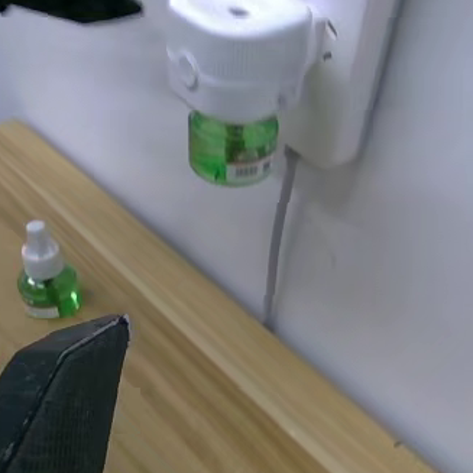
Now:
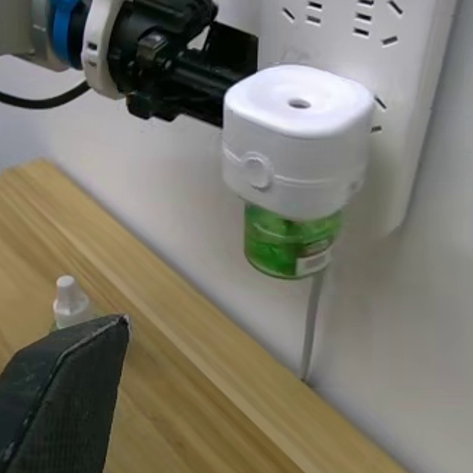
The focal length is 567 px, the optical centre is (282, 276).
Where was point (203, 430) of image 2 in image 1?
[169, 376]
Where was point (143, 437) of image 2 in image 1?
hidden
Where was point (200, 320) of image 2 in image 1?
[170, 272]
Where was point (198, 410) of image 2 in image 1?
[165, 357]
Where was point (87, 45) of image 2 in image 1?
moved
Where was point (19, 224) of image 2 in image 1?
out of view
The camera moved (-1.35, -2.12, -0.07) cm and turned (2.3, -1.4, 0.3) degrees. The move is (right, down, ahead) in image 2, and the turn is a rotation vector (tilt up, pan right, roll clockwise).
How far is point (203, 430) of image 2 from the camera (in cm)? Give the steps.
In image 1: (169, 376)
Lens distortion: small
Without the rotation = (169, 376) rotated by (-2.3, 1.4, -0.3) degrees = (183, 400)
Disparity in y = 400 - 430 = -30 px
Pixels from centre = 400 - 276 = 124 px
Depth = (focal length × move down - pixels from centre × move ahead) / disparity = (567 × (-2.12) - 124 × (-0.07)) / (-30) = (-1202.04 - (-8.68)) / (-30) = -1193.36 / (-30) = 39.8 cm
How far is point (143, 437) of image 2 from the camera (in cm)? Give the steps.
In image 1: hidden, so can't triangulate
Depth by eye ≈ 38.7 cm
